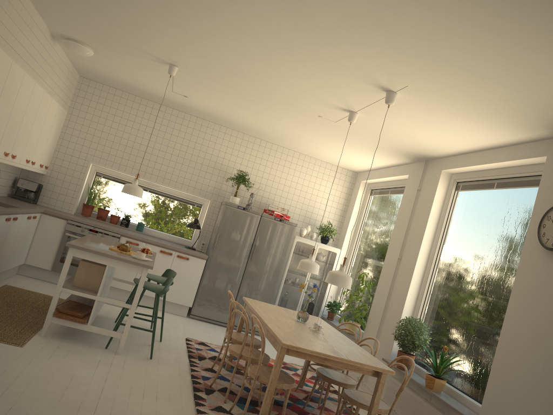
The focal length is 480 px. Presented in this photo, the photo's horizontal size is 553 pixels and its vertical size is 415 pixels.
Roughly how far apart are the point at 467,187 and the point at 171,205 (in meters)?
4.37

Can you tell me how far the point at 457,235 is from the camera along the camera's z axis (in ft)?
16.8

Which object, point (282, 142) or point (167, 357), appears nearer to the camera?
point (167, 357)

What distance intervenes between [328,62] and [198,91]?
2513 millimetres

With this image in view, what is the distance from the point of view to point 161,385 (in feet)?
13.1

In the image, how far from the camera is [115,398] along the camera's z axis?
3.47m

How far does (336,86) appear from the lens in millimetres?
4278

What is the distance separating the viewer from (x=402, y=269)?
18.6 feet

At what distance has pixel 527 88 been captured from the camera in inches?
127

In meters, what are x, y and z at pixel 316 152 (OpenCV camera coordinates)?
(0.61, -0.79, 7.34)

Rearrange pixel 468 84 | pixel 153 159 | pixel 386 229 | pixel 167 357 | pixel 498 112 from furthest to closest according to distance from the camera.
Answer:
1. pixel 153 159
2. pixel 386 229
3. pixel 167 357
4. pixel 498 112
5. pixel 468 84

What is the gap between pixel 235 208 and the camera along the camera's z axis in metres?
7.02

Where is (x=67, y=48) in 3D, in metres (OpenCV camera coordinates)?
(-2.35, -1.75, 5.39)

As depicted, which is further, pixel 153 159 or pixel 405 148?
pixel 153 159

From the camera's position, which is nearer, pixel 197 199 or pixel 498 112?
pixel 498 112

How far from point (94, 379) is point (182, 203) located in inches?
160

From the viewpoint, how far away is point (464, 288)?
475cm

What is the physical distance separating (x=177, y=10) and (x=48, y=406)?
2935 mm

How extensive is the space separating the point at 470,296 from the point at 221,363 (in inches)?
96.2

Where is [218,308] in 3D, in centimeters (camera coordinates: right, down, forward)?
(-83, 151, 695)

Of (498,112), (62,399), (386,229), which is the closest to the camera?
(62,399)

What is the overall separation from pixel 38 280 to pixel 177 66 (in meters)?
3.51

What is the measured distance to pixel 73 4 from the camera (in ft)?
13.9
